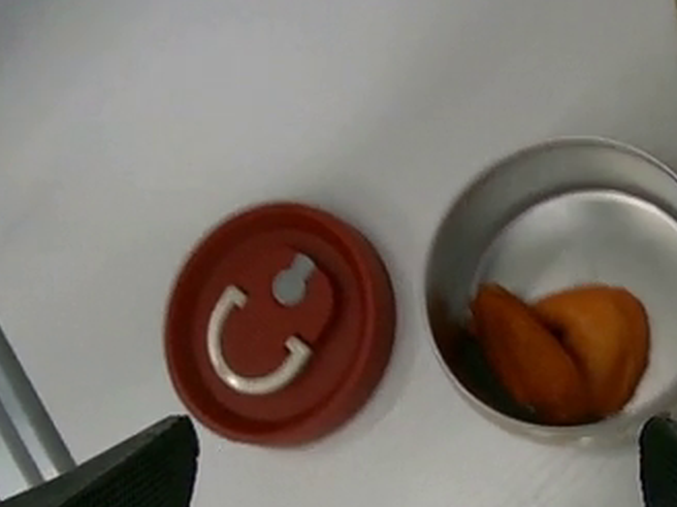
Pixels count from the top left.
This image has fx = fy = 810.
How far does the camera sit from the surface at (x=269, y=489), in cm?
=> Around 37.5 centimeters
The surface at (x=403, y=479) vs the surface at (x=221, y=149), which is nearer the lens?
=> The surface at (x=403, y=479)
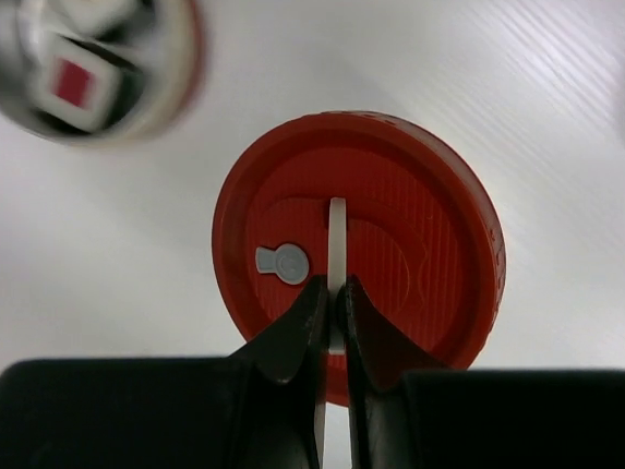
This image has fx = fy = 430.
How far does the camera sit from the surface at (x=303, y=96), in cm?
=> Around 25.3 centimeters
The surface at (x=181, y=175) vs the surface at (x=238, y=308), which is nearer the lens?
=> The surface at (x=238, y=308)
